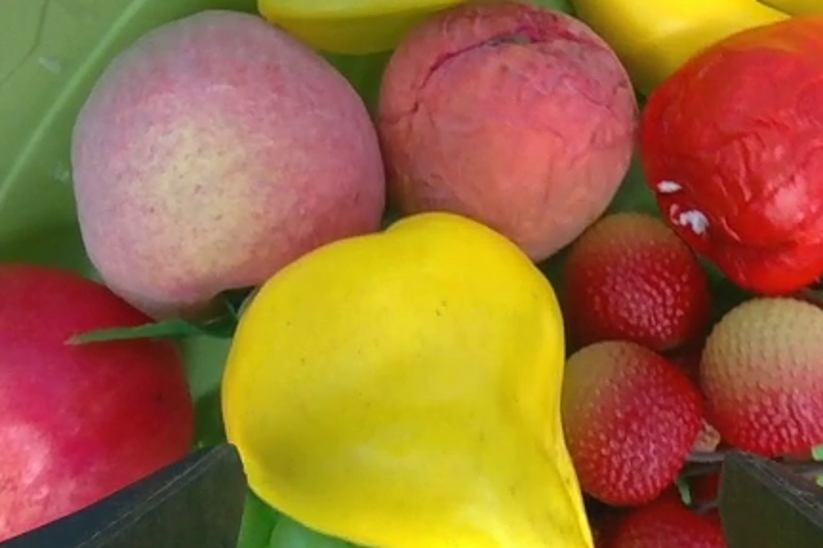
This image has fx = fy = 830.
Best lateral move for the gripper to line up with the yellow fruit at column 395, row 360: left.
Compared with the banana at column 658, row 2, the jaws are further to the left in the image.
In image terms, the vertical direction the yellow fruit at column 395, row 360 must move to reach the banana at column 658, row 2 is up.
